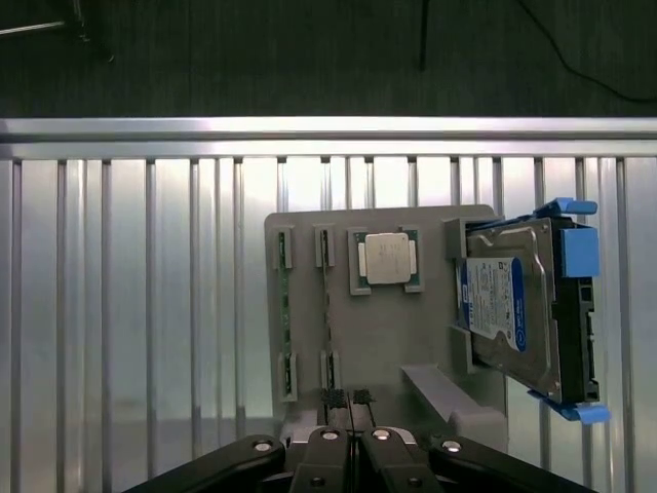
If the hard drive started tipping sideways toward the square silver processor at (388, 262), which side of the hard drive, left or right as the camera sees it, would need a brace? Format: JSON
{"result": "left"}
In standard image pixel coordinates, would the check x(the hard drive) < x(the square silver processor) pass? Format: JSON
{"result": "no"}
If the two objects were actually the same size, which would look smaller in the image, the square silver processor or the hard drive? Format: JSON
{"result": "the square silver processor"}
